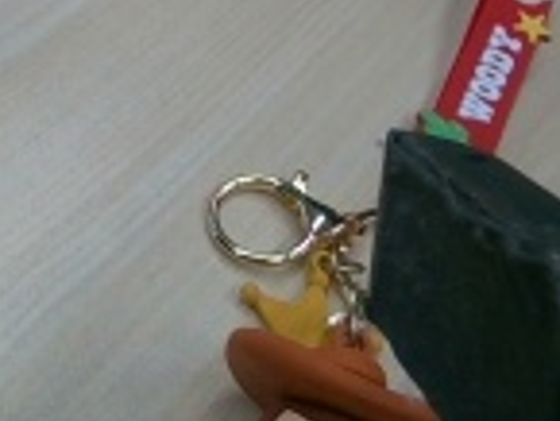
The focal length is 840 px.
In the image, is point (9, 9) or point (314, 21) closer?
point (9, 9)

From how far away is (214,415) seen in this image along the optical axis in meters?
0.162

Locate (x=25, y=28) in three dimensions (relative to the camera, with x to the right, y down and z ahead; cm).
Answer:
(-6.2, -4.5, 19.7)

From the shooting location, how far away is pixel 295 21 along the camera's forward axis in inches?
9.07

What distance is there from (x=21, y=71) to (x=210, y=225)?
0.191 feet

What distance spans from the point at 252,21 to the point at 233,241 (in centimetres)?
7.2

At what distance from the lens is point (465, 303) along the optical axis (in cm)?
8.9

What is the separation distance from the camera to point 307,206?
0.619 ft

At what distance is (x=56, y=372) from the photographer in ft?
0.508

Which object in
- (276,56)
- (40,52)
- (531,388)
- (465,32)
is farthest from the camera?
(465,32)

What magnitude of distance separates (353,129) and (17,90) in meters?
0.082

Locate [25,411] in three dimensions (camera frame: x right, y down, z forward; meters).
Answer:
(-0.046, 0.037, 0.149)

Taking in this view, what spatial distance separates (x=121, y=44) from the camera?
20.5cm

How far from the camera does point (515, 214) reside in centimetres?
8.5

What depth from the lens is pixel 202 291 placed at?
0.175 metres

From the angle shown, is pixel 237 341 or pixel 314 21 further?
pixel 314 21

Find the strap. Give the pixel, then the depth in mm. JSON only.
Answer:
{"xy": [500, 52], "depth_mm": 230}

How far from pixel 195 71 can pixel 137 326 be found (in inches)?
2.82
